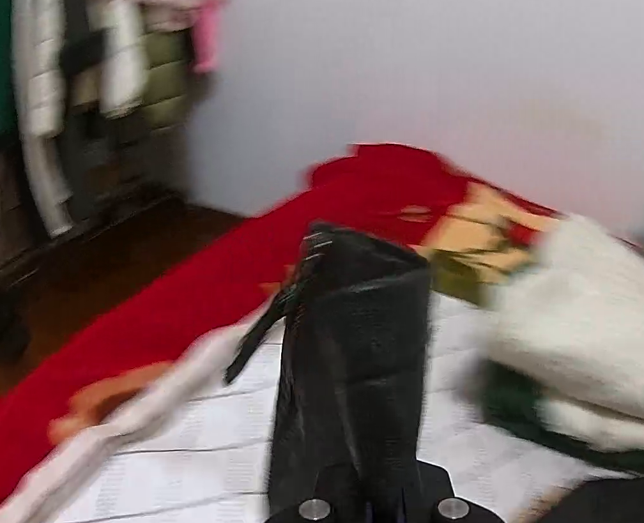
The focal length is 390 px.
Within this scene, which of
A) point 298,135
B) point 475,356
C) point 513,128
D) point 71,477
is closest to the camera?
point 71,477

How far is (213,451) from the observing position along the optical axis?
0.463 m

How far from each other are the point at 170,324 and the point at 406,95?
1207 millimetres

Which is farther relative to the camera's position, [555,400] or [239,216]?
[239,216]

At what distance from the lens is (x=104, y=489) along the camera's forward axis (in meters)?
0.386

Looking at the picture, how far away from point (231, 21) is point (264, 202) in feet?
3.082

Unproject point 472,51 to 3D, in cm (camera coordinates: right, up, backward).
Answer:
(49.1, 77.4, -118.4)

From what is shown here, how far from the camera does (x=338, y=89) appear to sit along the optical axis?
1.517 metres

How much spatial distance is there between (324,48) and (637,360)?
1542 mm

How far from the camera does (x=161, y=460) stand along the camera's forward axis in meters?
0.438

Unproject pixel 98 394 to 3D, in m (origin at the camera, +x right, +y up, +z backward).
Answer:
(-0.341, -0.179, -0.494)

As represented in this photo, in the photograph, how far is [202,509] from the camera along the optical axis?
391mm

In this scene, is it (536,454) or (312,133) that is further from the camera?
(312,133)

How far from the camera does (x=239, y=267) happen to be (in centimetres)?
77.2

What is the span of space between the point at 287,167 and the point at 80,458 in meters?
1.569

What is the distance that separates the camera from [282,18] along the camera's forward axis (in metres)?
1.465

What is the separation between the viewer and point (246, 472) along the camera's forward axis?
44.6 cm

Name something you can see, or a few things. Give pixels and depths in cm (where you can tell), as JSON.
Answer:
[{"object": "white quilted sheet", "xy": [172, 469], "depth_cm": 43.0}, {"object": "black jacket", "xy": [357, 355]}, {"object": "red blanket", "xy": [132, 329], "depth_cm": 60.5}, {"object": "clothes rack", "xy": [56, 86]}]
